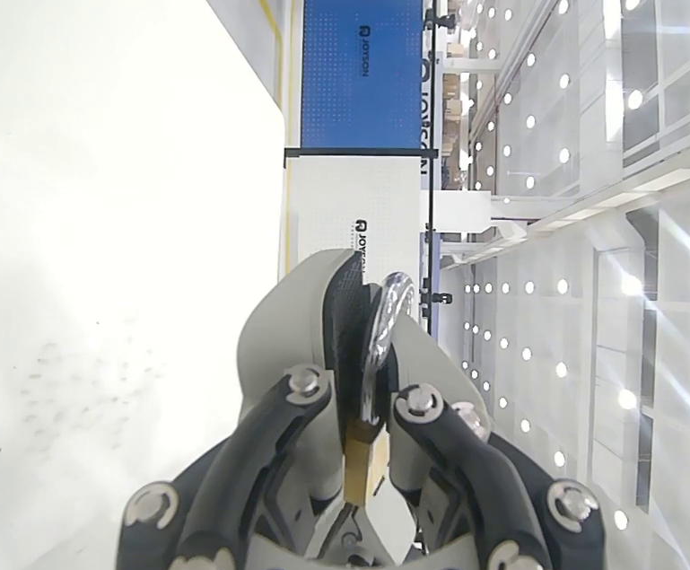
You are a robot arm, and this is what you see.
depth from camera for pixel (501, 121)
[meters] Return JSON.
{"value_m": 8.967}

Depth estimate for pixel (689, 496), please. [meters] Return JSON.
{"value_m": 5.288}

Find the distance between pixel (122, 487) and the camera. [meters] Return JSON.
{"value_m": 0.312}

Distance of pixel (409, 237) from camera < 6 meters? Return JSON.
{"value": true}

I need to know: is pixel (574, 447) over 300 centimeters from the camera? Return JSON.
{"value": true}

